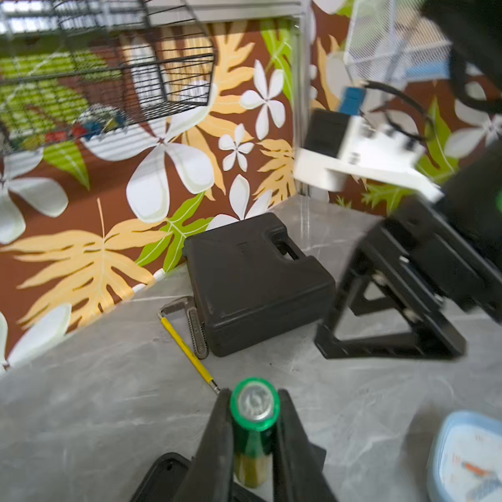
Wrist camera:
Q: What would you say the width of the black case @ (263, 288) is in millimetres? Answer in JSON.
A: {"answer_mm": 187}
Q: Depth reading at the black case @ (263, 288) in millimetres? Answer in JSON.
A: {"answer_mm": 389}
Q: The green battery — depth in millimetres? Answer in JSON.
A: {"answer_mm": 78}
